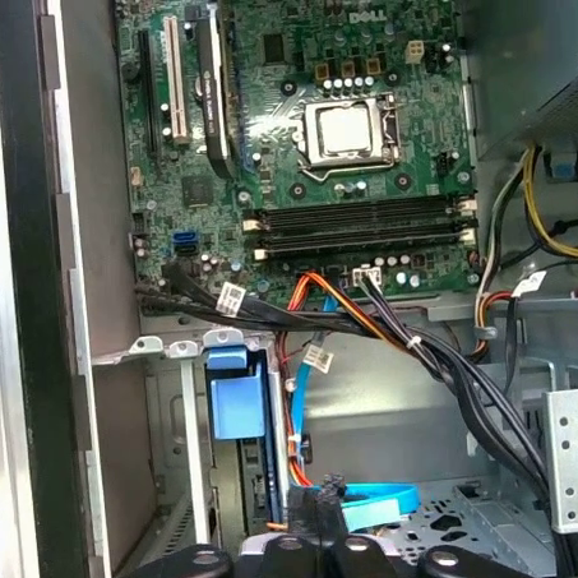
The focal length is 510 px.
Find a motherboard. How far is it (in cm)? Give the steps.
Position in the image: (296, 130)
Opposite edges: (127, 156), (467, 136)
Apparent span = sqrt((467 - 127)^2 + (156 - 136)^2) = 341 px
Actual span ≈ 24.5 cm
Distance from the camera = focal length * actual span / apparent span = 510 * 24.5 / 341 = 36.6 cm
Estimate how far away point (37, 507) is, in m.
0.203
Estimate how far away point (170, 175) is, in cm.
36.1
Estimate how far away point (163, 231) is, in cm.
36.0
